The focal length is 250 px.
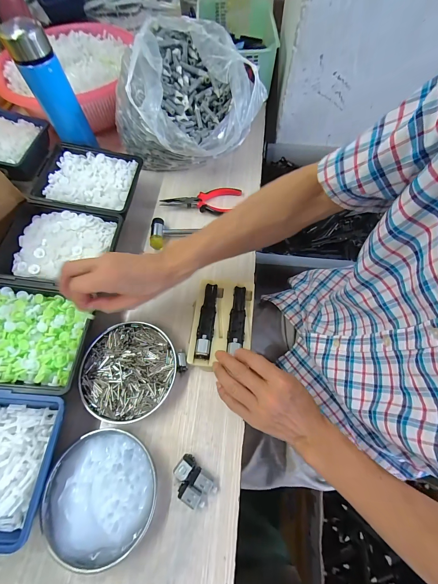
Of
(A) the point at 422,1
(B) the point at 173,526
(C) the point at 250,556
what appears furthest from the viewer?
(C) the point at 250,556

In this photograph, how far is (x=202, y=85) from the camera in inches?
19.25

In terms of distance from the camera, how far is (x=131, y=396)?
343 mm

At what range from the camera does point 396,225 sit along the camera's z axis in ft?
0.824

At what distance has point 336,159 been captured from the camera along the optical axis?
0.929ft

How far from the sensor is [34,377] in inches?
12.90

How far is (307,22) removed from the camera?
0.473 m

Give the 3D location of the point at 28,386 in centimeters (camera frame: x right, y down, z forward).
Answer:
(-24.3, 12.0, 31.9)

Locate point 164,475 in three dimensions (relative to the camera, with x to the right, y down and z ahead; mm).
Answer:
(-69, 233, 320)

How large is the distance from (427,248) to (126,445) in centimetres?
40.5

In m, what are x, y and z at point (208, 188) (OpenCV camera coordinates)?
(-0.021, -0.213, 0.518)

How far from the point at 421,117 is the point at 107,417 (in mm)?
462

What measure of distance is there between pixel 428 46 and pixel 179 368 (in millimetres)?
741

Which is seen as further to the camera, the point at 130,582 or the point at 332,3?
the point at 332,3

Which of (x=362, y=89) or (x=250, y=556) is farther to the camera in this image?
(x=250, y=556)

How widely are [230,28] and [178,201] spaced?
2.554ft

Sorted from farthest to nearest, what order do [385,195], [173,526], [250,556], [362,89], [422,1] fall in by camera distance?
[250,556], [362,89], [422,1], [173,526], [385,195]

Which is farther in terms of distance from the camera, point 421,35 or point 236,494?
point 421,35

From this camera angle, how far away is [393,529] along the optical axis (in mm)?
251

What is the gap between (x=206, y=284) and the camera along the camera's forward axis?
16.21 inches

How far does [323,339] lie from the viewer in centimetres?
40.4

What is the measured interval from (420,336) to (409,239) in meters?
0.100

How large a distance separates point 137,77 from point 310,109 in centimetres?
40.5
